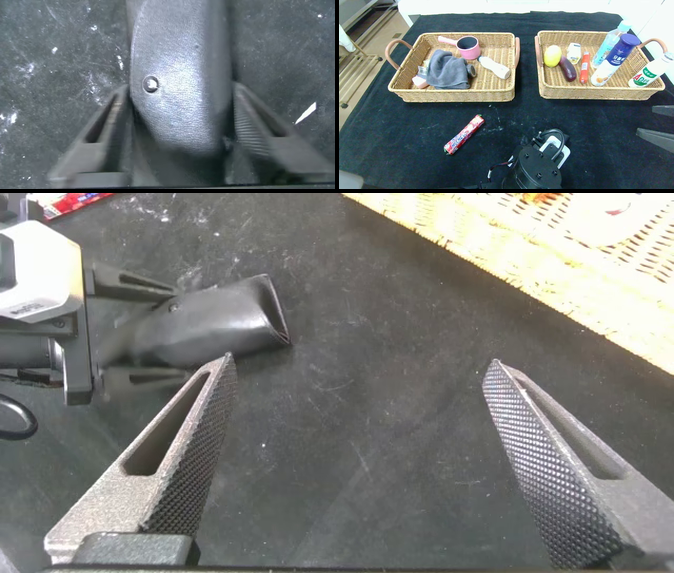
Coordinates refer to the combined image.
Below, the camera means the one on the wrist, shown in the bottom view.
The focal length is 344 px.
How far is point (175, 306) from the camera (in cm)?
29.5
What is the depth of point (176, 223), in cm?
34.8
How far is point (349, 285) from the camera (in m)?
0.300
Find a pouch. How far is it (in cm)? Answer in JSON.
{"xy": [211, 313], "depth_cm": 28.3}
